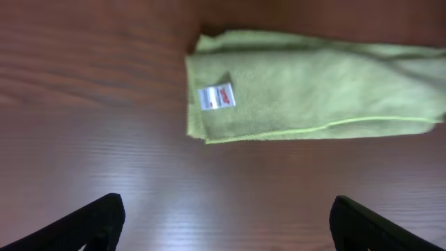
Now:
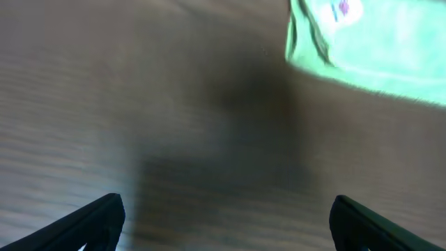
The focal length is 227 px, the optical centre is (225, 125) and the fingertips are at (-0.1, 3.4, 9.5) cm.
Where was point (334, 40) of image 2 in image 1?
[215, 121]
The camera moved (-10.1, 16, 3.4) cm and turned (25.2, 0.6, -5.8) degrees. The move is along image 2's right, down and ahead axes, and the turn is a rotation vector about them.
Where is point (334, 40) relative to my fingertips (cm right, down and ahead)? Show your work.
In image 1: (215, 121)
Lens distortion: small
With the camera's turn undone = (215, 121) rotated by (-25.2, -0.6, 5.8) degrees = (207, 226)
Parallax in y = 226 - 40 = 186 px
Pixels from centre = 226 - 125 = 101 px
Depth = (focal length × move down - pixels from centre × move ahead) / parallax = (227 × 16 - 101 × 3.4) / 186 = (3632 - 343.4) / 186 = 3288.6 / 186 = 17.7 cm
Right of the camera ≈ 8.6 cm
Down from the camera ≈ -6.8 cm
Offset = (right, down, depth) - fingertips = (8.6, -6.8, 17.7) - (-0.1, 3.4, 9.5) = (8.7, -10.2, 8.2) cm
Between the fingers? no
